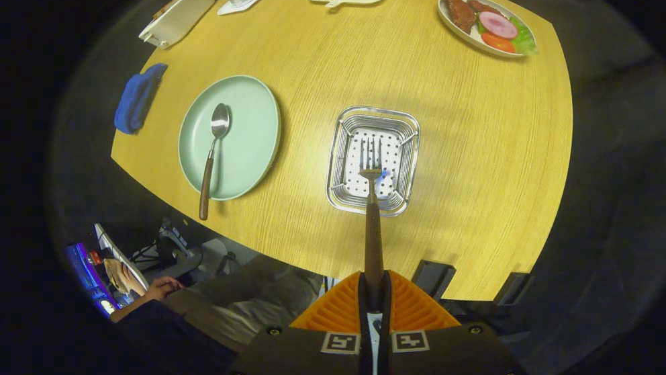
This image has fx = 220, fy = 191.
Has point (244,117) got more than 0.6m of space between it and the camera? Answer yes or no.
No.
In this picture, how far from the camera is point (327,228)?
The depth is 31.6cm.
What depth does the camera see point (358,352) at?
About 6.1cm.
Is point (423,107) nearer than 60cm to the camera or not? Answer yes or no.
Yes.
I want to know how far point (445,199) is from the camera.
Around 27.5cm.
